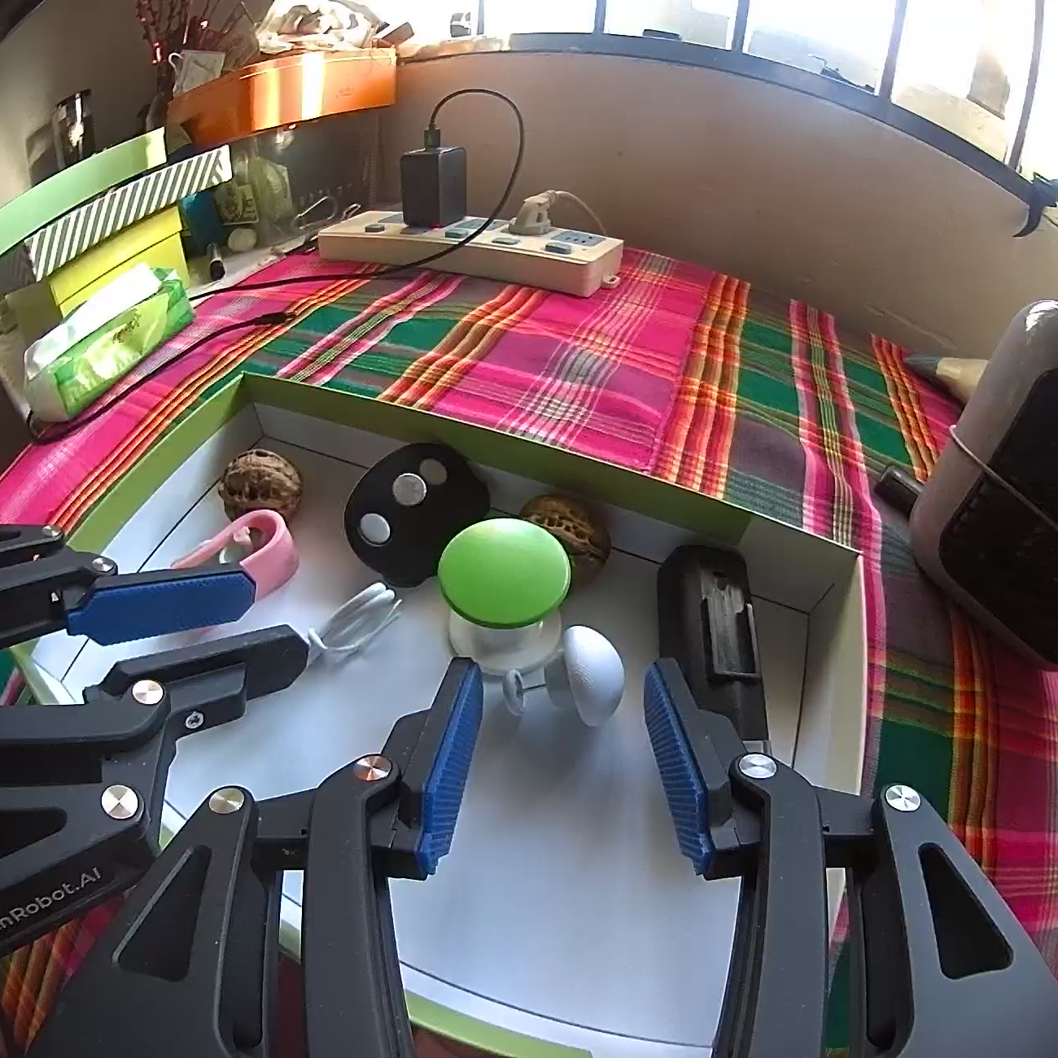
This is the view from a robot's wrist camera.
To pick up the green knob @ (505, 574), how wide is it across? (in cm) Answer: about 3.3 centimeters
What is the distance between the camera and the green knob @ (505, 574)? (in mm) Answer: about 123 millimeters
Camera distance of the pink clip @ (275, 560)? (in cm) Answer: about 14.2 centimeters
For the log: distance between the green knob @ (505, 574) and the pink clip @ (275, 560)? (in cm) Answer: about 7.9 centimeters
